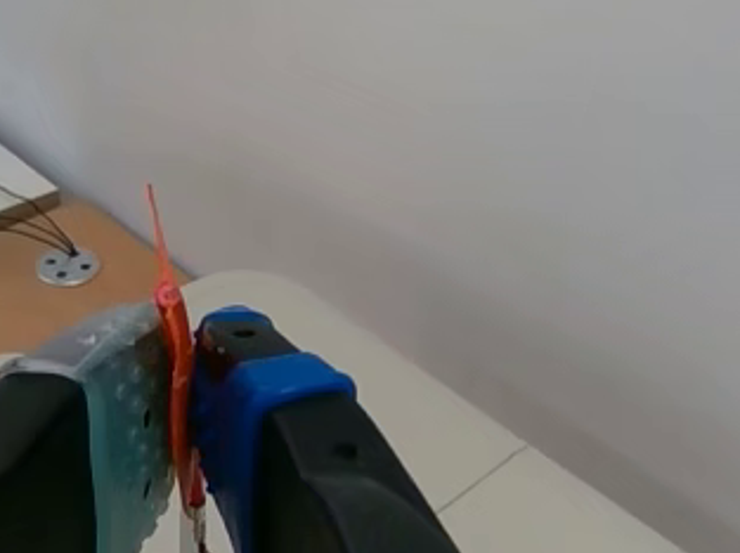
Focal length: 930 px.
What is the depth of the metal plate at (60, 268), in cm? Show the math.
Real span ≈ 7.1 cm
Opposite edges: (39, 268), (100, 268)
Span in the image = 100 − 39 = 61 px
Depth = focal length × real span / span in the image = 930 × 7.1 / 61 = 108.2 cm
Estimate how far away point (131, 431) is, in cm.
11.3
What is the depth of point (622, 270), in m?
0.650
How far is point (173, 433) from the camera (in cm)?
12.7
